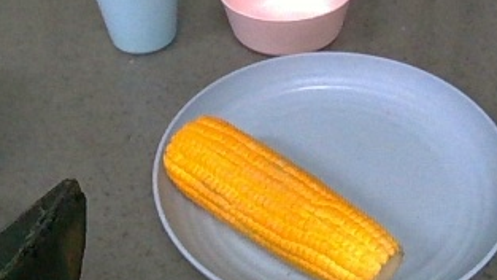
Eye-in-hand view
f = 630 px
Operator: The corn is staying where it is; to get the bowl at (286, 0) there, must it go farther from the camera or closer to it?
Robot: Closer
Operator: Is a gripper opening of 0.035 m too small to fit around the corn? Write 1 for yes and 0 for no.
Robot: 1
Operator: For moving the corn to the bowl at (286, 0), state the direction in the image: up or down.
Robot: Up
